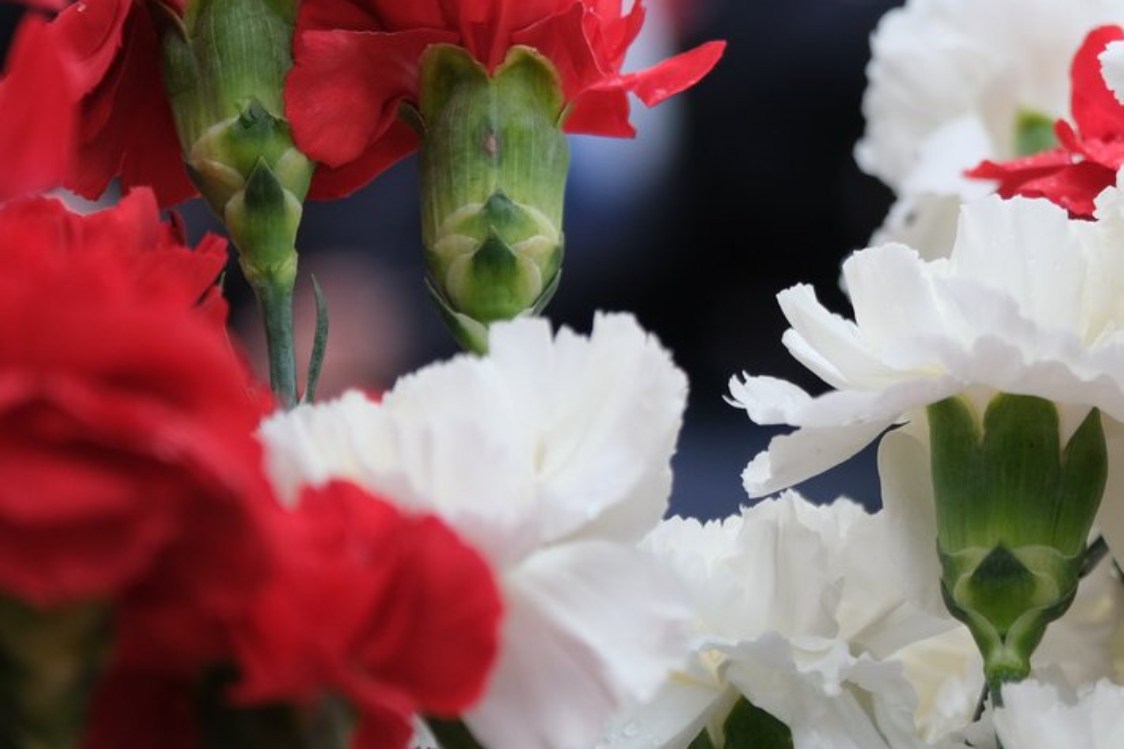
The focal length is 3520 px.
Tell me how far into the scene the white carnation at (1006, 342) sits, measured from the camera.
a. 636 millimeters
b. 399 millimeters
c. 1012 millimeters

b

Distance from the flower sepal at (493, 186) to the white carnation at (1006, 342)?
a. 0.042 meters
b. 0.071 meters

b

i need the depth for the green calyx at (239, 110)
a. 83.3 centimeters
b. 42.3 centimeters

b

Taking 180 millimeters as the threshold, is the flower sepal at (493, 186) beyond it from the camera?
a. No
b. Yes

b

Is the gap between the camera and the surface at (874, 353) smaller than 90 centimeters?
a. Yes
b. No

a

